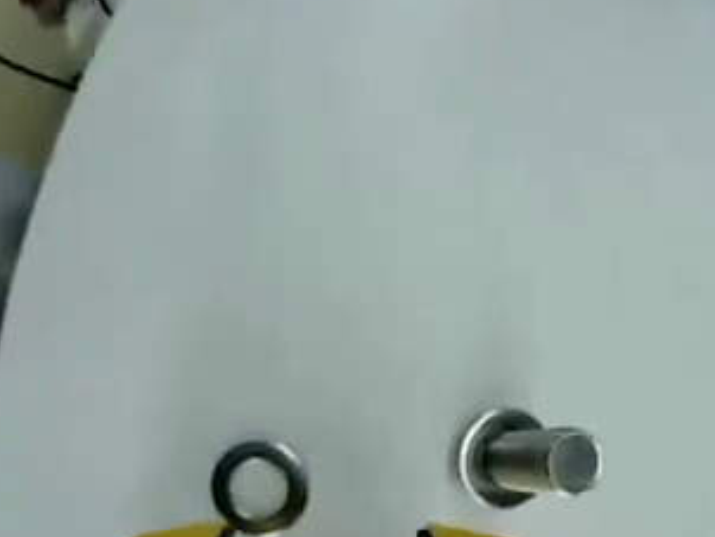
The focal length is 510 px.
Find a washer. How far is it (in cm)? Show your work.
Pixel: (275, 455)
Endpoints: (211, 488), (306, 488)
Size in the image = 306 - 211 = 95 px
True size: about 3.5 cm
Depth = focal length * true size / size in the image = 510 * 3.5 / 95 = 18.8 cm
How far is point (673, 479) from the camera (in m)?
0.164
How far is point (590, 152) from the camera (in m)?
0.204
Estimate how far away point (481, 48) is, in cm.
22.3
